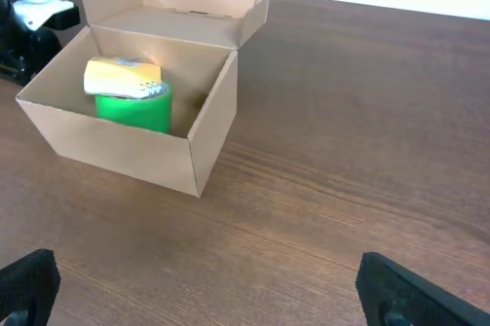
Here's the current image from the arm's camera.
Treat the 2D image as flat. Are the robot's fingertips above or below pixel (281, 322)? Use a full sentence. The robot's fingertips appear above pixel (281, 322) in the 2D image.
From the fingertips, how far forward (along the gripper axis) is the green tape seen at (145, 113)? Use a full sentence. Counting only the direction the gripper points, the green tape seen at (145, 113) is ahead of the jaw tips by 0.260 meters.
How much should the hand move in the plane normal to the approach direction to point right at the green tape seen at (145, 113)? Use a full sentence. The in-plane displacement from the gripper axis to the green tape seen at (145, 113) amounts to 0.071 meters to the left and 0.037 meters down.
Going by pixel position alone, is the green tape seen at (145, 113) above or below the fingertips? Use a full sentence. The green tape seen at (145, 113) appears above the fingertips in the photo.
